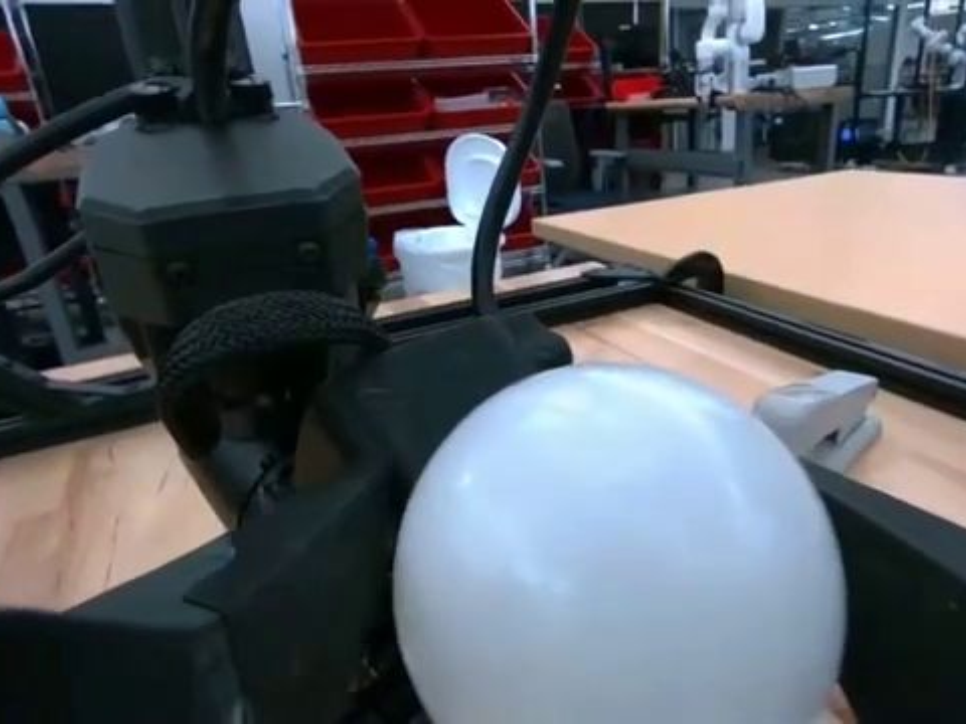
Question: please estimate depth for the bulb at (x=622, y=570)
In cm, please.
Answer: Approx. 6.9 cm

